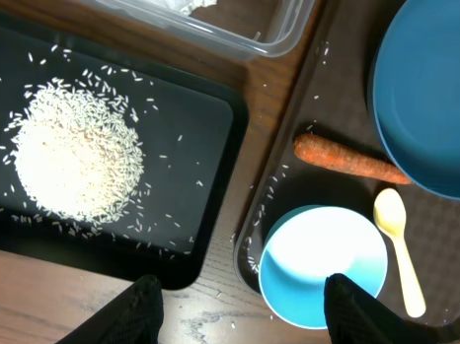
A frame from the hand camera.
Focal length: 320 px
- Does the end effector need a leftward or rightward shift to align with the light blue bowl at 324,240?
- right
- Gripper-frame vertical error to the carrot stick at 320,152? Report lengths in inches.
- down: 1.4 inches
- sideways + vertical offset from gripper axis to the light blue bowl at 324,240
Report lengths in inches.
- right: 3.3 inches, down: 5.0 inches
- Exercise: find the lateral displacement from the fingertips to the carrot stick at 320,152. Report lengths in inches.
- right: 2.8 inches
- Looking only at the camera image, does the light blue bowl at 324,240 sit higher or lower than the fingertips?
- higher
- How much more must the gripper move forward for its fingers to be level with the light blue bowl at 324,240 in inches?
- 7.6 inches
